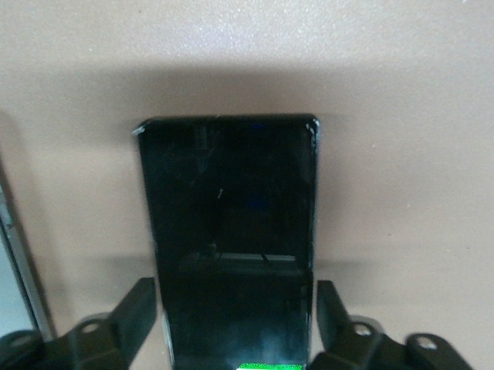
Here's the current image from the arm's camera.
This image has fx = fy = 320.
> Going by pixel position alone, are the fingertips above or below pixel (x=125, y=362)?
Above.
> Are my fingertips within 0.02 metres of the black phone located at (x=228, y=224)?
No.
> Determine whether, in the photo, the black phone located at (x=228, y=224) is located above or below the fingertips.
Above.
